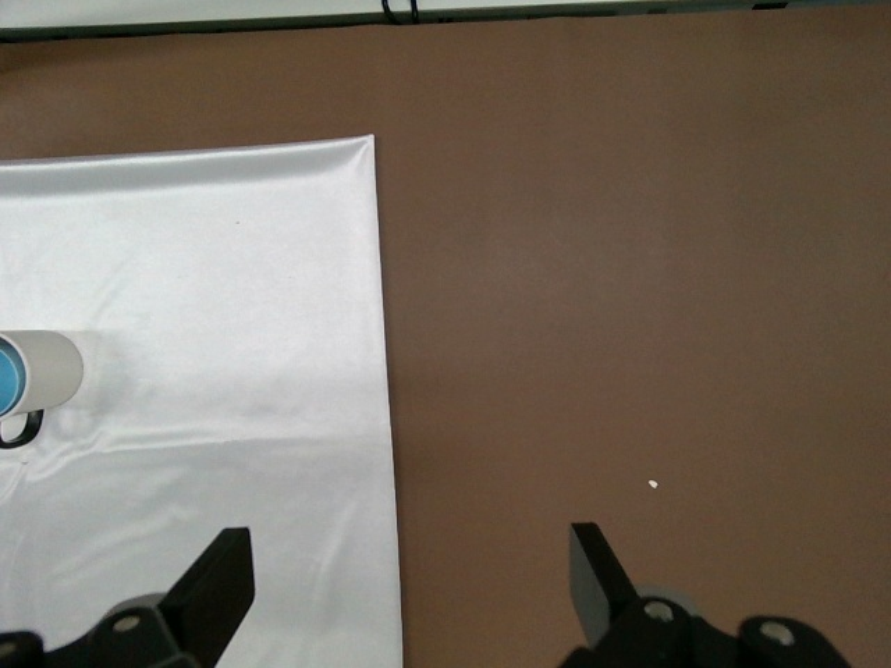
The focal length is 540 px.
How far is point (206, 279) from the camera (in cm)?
61.1
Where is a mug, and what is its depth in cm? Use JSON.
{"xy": [50, 366], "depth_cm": 56.2}
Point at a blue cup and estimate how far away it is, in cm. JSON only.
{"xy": [7, 376], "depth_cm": 51.7}
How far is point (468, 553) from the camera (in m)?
0.62
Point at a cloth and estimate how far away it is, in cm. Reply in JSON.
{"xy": [209, 277], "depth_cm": 61.0}
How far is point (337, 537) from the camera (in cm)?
62.2
